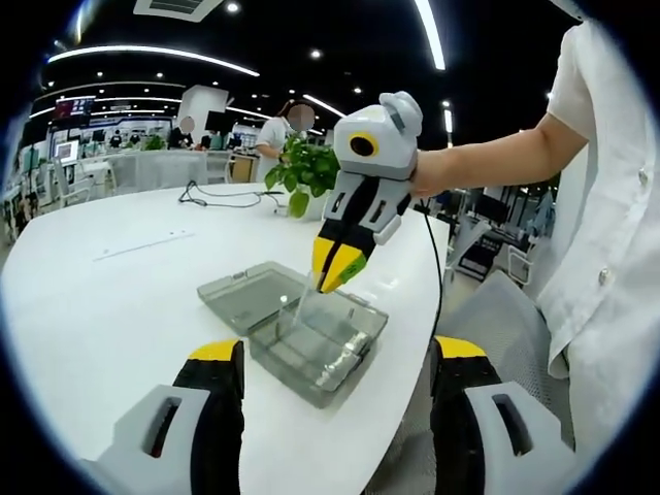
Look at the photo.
Estimate how far point (321, 94) lies from the potted plant at (304, 171) in the physical scene.
[a] 2.279 m
[b] 1.099 m
[c] 4.727 m
[d] 0.530 m
-> c
Which one is less deep in the scene, the potted plant at (304, 171) or point (249, 344)?
[a] the potted plant at (304, 171)
[b] point (249, 344)
-> b
Okay, point (264, 305) versus point (375, 198): which one's closer to the camera?
[a] point (375, 198)
[b] point (264, 305)
-> a
Find the distance between point (272, 382) and the camera.
[a] 0.103 m
[b] 0.202 m
-> b
Who's farther from the camera here, point (321, 94) or point (211, 204)?
[a] point (211, 204)
[b] point (321, 94)
-> b
how far away is point (208, 226) from point (272, 382)
[a] 0.244 m
[b] 0.986 m
[c] 0.490 m
-> c
